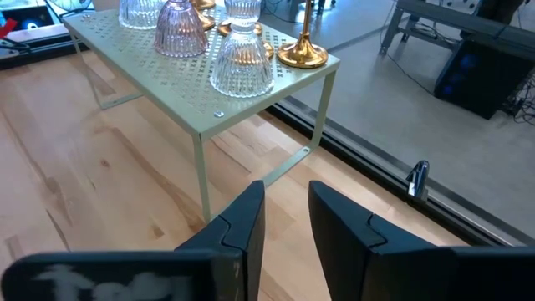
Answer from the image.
Is the gold holder @ 299,54 on the gripper's right or left side? Answer: Looks like right.
How far does the TCP still need to travel forward to reach the level of the gold holder @ 299,54? Answer: 0.255 m forward.
Teleop check: in the wrist view, should I jog up or down to line up with the gold holder @ 299,54, and how far? Answer: Jog 0.047 m up.
